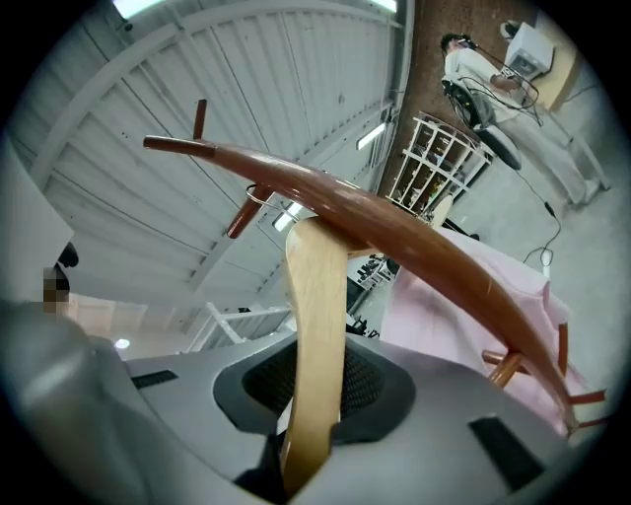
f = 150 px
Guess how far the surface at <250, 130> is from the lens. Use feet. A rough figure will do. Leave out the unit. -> 4
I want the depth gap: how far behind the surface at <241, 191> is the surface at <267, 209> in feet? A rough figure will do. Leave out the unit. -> 1
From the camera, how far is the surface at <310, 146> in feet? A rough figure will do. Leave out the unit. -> 7
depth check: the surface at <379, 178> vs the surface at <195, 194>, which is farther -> surface at <379, 178>
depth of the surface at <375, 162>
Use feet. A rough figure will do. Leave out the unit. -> 13
